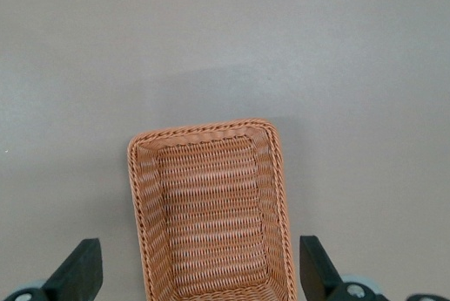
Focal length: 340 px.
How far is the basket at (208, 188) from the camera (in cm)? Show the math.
Actual size ≈ 24.2 cm
Opposite edges: (138, 235), (287, 217)
Apparent size = √((287 - 138)² + (235 - 217)²) = 150 px
Distance from the camera = focal length · actual size / apparent size = 340 · 24.2 / 150 = 54.9 cm
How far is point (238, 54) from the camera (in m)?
0.59
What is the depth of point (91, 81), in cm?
59.2
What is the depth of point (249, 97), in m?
0.59
